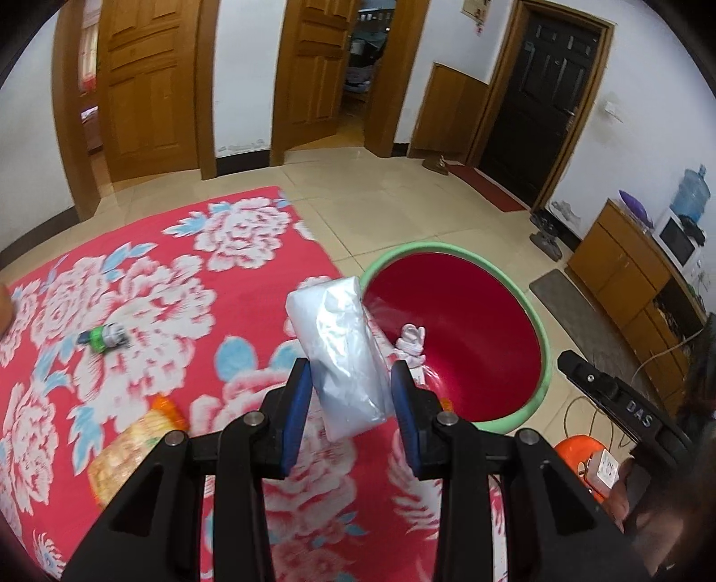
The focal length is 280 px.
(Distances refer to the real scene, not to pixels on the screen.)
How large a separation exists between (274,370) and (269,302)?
6.3 centimetres

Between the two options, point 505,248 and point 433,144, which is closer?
point 505,248

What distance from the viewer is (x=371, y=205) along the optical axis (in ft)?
4.71

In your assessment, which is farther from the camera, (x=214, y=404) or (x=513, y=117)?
(x=513, y=117)

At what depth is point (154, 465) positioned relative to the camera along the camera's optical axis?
1.90 inches

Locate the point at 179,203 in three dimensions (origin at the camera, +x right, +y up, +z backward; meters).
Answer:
(-0.948, 0.501, -1.210)

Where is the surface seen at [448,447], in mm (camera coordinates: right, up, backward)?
(27, -43, -67)

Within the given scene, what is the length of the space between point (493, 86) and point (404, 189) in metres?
1.54

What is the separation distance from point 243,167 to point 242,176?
0.272 ft

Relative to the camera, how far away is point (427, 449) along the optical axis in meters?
0.07

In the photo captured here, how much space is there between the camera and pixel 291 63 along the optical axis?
3.683ft

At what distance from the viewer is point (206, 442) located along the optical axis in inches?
2.63

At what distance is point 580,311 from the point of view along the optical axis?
3.854 feet

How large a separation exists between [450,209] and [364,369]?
170.2 centimetres

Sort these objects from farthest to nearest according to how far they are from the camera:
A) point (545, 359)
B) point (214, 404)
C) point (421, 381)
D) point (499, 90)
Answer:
point (499, 90), point (421, 381), point (545, 359), point (214, 404)

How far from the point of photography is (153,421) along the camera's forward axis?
0.12 metres

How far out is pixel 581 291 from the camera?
51.43 inches
